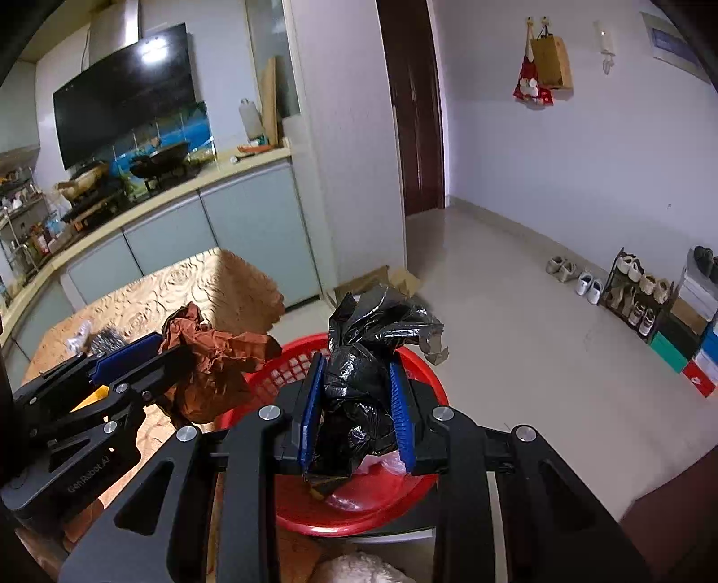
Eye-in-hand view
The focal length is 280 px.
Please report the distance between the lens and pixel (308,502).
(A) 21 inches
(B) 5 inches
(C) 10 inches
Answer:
C
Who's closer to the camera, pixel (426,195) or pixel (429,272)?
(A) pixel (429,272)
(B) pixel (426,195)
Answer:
A
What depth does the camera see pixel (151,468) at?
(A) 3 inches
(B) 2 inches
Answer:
B
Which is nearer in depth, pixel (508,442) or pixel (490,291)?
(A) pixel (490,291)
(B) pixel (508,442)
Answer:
B
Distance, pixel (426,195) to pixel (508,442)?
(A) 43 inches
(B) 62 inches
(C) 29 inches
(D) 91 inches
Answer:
D
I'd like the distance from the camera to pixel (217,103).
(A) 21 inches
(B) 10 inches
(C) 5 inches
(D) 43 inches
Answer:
D
